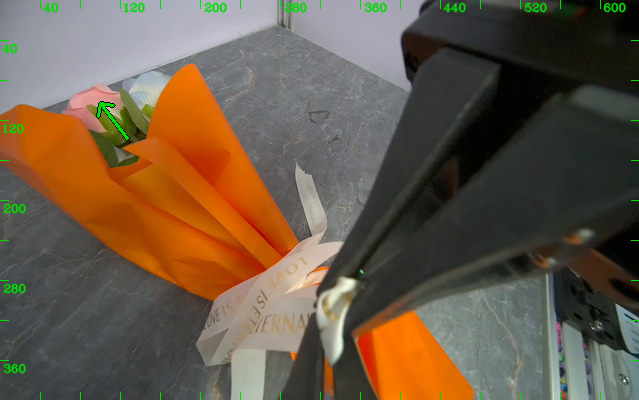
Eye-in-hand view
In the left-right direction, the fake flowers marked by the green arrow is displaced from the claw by 24 cm left.
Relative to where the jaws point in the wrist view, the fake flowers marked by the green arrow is 6 cm up.
